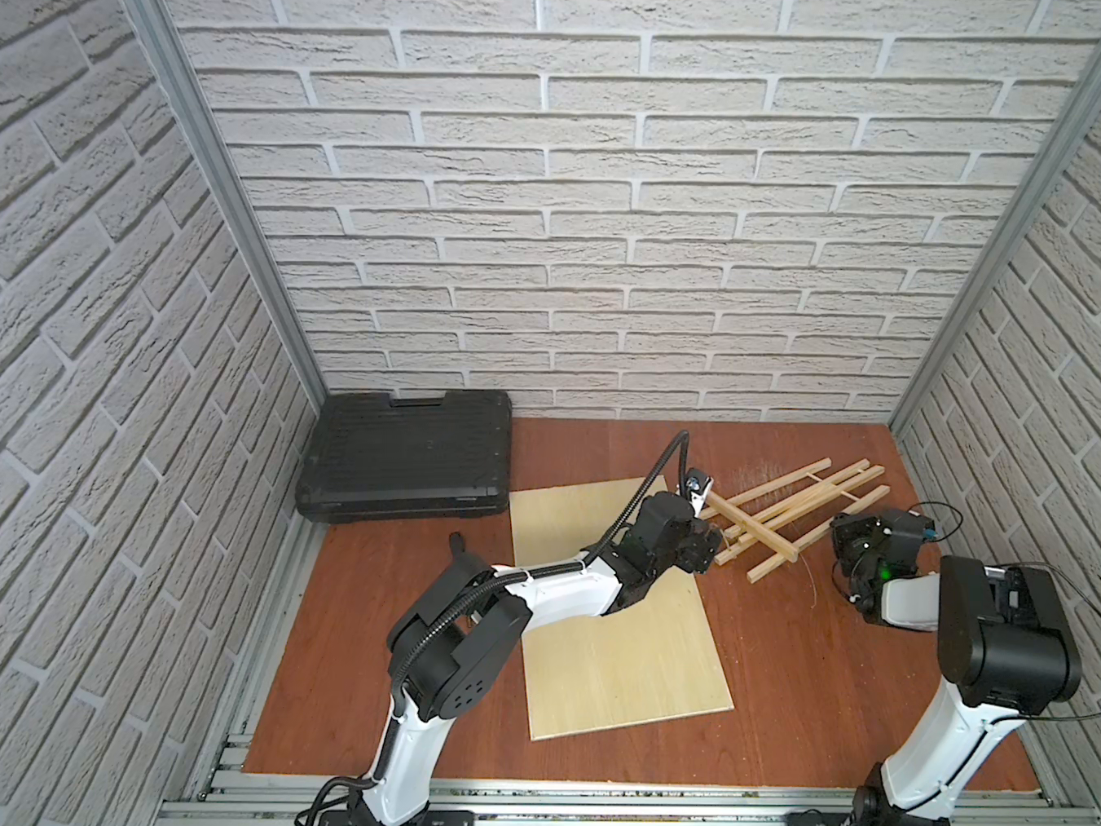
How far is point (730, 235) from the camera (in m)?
0.96
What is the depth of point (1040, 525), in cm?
87.2
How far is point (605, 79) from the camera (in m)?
0.78
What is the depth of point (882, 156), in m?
0.86
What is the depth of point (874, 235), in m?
0.95
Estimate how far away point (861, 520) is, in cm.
91.2
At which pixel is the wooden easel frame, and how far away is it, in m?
(787, 514), 1.048 m
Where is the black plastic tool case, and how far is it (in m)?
(374, 458), 1.073 m
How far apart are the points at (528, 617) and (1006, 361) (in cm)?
90.0
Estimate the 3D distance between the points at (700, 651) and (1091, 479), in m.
0.58
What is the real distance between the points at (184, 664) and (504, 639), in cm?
57.9
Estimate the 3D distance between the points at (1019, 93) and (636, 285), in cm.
57.7
